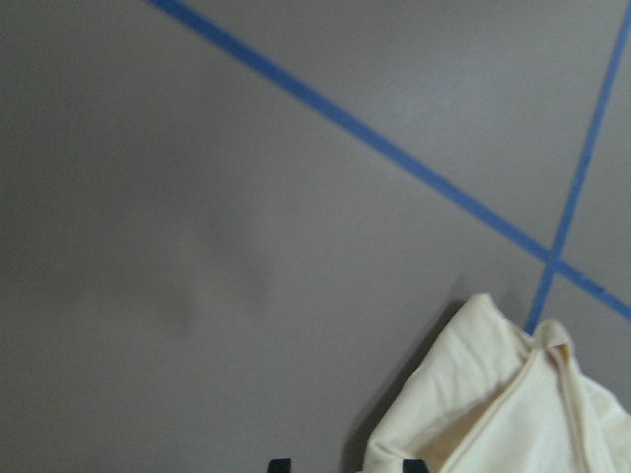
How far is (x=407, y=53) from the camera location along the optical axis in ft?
0.859

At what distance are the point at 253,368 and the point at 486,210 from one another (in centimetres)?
16.8

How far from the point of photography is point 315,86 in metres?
0.240

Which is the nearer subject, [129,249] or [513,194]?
[129,249]

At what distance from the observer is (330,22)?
0.801 ft

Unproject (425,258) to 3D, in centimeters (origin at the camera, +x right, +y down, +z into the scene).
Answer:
(6.3, 1.1, 26.4)

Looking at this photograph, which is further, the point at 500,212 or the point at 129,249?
the point at 500,212

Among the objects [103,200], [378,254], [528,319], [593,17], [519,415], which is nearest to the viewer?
[103,200]

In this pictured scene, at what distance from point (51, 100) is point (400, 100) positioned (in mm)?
175

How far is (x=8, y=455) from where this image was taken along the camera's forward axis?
189 mm

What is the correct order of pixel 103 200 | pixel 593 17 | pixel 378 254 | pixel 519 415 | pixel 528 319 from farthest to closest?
1. pixel 593 17
2. pixel 528 319
3. pixel 519 415
4. pixel 378 254
5. pixel 103 200

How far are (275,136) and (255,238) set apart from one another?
52 millimetres

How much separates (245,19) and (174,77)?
4.8 centimetres

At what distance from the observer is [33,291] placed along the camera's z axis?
0.193 m

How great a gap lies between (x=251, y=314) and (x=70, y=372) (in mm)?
82

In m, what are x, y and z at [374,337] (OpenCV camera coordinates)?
(0.032, 0.054, 0.251)

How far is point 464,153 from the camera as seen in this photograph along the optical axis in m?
0.277

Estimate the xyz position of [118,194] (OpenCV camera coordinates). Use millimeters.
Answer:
(-88, -20, 204)

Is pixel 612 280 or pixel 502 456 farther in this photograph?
pixel 612 280

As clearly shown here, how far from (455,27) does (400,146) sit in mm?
84

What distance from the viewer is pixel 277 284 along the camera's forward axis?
0.231 meters

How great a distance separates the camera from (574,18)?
311 mm

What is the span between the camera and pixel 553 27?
0.304 meters
